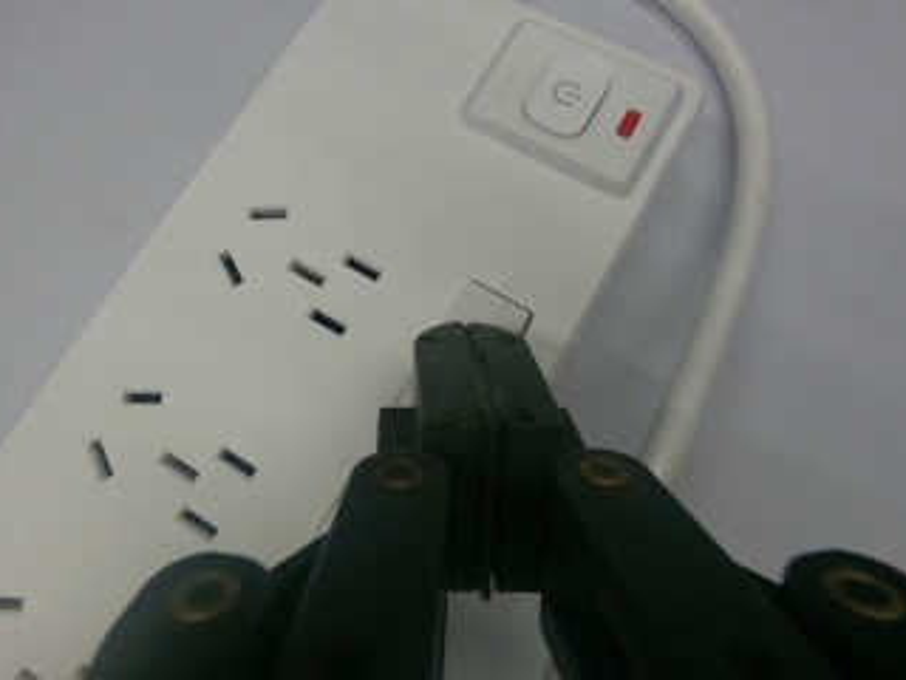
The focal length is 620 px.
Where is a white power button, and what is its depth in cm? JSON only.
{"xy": [576, 80], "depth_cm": 12.4}
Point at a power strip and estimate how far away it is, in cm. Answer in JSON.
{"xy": [420, 191], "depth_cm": 12.3}
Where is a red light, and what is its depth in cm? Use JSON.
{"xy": [632, 114], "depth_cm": 12.1}
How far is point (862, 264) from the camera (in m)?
0.136
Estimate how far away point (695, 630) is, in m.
0.051
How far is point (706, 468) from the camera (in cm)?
12.9
